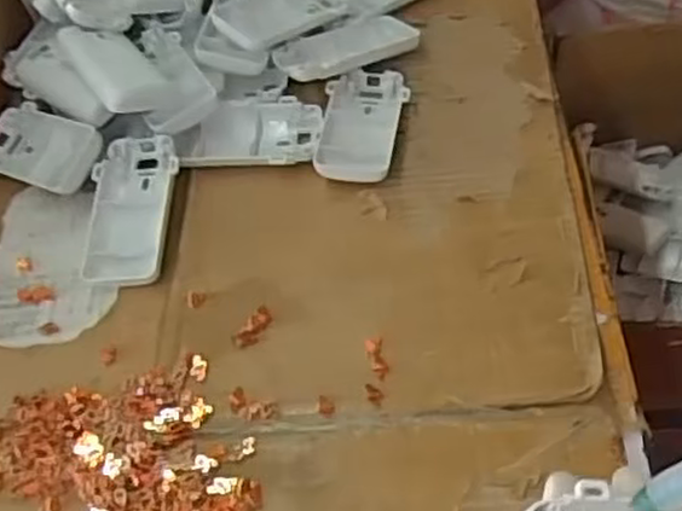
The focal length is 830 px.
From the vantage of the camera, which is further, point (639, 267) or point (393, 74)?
point (639, 267)

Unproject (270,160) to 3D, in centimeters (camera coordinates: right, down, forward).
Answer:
(-4.1, -5.7, 51.4)

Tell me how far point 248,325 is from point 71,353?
98 mm

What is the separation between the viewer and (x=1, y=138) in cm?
57.0

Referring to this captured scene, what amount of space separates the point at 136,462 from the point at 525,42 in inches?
14.01

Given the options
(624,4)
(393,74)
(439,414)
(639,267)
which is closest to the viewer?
(439,414)

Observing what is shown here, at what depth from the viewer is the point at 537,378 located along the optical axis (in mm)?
416

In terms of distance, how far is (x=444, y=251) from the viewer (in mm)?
471

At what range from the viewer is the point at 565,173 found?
492 millimetres

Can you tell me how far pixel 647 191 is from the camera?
825 mm

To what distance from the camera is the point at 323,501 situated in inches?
15.73

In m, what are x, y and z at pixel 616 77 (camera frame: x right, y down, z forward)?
(0.271, -0.175, 0.794)

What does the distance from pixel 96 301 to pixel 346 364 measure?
0.500ft

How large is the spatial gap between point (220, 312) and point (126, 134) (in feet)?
0.44

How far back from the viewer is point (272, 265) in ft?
1.58

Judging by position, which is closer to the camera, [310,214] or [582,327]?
[582,327]

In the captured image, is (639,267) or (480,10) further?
(639,267)

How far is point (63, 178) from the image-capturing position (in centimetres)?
51.3

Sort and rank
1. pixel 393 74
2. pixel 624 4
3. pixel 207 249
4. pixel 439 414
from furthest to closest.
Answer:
pixel 624 4, pixel 393 74, pixel 207 249, pixel 439 414

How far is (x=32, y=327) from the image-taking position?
0.49 meters

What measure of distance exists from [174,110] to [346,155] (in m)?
0.11

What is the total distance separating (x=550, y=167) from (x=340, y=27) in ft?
0.58

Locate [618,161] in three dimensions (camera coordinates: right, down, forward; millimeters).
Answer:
(290, -98, 841)
